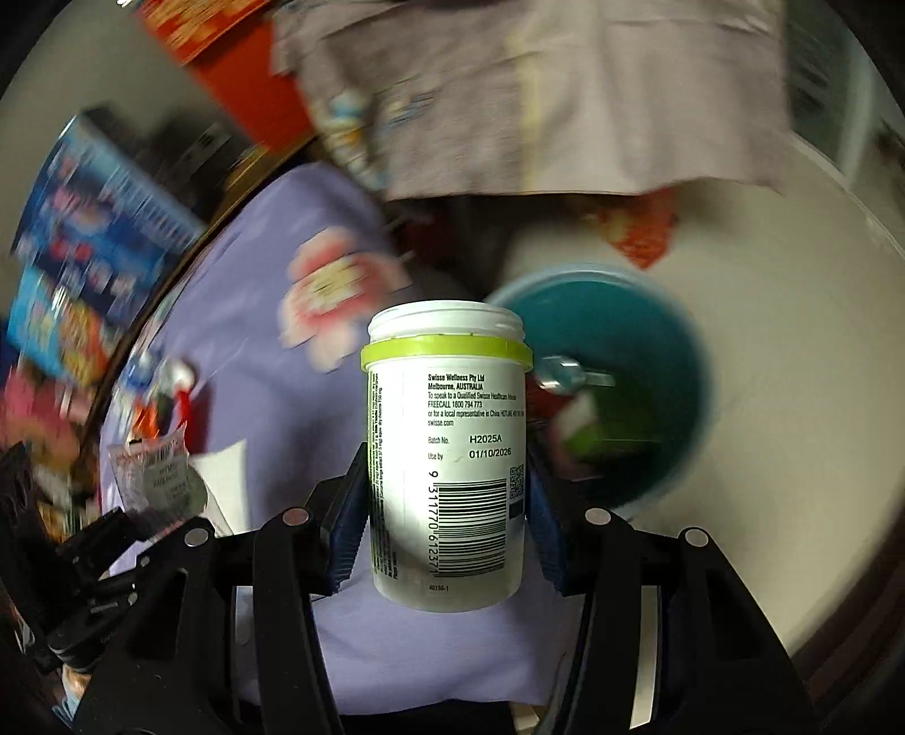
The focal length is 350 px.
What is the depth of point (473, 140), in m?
0.412
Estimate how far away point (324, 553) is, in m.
0.069
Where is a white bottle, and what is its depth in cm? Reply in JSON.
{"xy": [447, 453], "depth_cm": 8.6}
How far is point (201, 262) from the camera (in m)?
0.488
